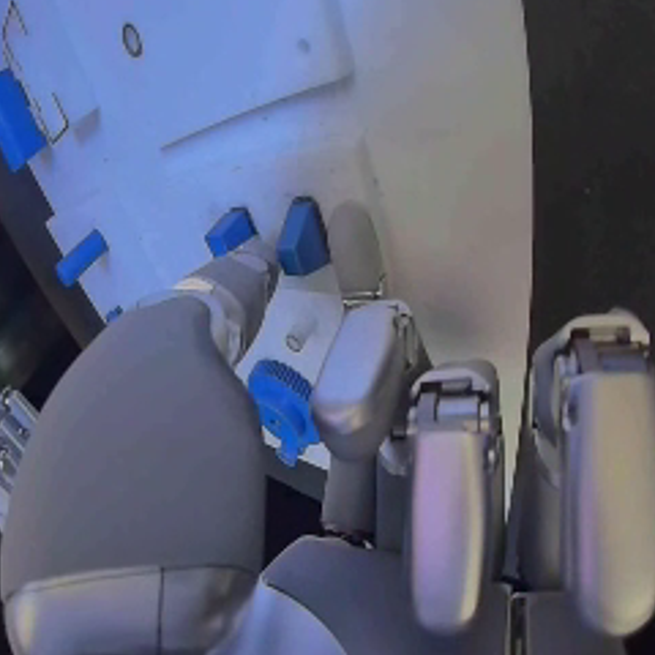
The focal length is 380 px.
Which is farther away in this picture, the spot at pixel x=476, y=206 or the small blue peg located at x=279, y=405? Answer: The small blue peg located at x=279, y=405
